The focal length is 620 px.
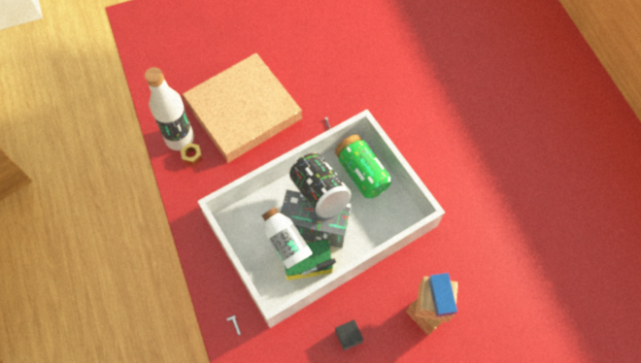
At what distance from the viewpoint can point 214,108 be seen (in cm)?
127.8

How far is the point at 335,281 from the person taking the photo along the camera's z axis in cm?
111.4

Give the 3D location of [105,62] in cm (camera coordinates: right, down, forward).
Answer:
(-77.6, -42.8, 221.5)

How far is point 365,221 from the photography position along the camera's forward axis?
1.21 meters

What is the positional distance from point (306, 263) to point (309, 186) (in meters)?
0.15

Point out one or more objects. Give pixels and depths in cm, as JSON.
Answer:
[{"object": "block", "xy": [349, 335], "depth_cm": 108.9}, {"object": "box", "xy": [242, 107], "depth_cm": 127.9}, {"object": "bottle", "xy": [285, 238], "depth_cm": 108.4}, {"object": "can", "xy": [320, 184], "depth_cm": 109.7}]

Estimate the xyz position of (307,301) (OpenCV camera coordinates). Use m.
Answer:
(-0.024, 0.218, 1.117)

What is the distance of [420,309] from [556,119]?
561 mm

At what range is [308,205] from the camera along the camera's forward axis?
114.8cm

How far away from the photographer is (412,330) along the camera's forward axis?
112.9cm

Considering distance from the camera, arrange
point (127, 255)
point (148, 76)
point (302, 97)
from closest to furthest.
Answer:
point (148, 76), point (302, 97), point (127, 255)

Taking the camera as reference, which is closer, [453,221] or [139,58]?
[453,221]

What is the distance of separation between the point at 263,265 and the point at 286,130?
29.8cm

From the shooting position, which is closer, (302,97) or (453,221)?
(453,221)

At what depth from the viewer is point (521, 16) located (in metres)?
1.43

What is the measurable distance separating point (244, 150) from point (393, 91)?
35.1 centimetres

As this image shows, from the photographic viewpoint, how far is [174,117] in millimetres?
1166

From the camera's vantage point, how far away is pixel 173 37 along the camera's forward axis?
1.40 metres
